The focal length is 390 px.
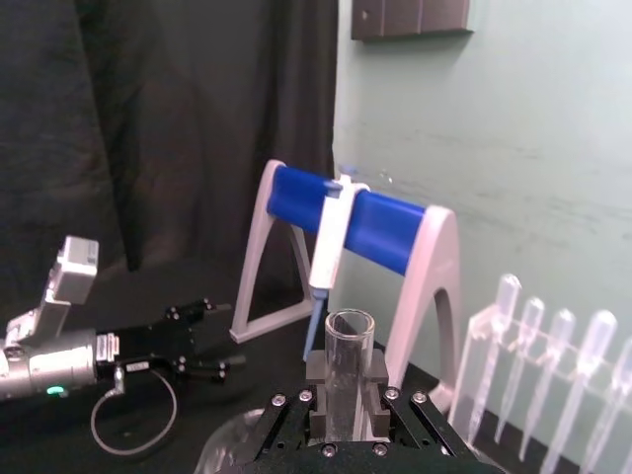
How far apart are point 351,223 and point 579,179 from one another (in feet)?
1.405

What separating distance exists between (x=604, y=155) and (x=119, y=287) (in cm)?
86.6

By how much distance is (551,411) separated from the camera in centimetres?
74.0

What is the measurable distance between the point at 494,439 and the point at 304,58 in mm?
770

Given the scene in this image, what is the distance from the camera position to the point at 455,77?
72.8cm

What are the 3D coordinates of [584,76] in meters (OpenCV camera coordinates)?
(0.405, -0.243, 0.581)

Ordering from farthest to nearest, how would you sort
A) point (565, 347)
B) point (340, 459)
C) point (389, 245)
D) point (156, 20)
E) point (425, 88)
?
point (425, 88)
point (156, 20)
point (389, 245)
point (565, 347)
point (340, 459)

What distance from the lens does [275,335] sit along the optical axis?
632 millimetres

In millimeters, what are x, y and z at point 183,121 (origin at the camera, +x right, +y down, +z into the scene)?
(-270, -238, 794)

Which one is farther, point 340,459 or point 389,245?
point 389,245

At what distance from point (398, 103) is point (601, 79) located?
0.366 m

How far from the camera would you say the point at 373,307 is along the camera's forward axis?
3.396 ft

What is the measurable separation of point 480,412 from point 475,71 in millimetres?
584

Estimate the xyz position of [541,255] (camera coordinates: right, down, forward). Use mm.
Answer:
(401, 31, 685)

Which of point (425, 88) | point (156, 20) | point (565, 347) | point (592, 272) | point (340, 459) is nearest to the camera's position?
point (340, 459)

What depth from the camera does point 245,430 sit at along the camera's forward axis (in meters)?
0.324

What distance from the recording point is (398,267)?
38.9 centimetres

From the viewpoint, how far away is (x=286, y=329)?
651 mm

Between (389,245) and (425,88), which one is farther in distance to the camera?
(425,88)

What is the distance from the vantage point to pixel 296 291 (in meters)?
0.757

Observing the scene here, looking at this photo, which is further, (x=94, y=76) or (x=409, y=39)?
(x=409, y=39)

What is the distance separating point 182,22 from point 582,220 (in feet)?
2.584

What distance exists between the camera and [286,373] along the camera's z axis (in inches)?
21.75
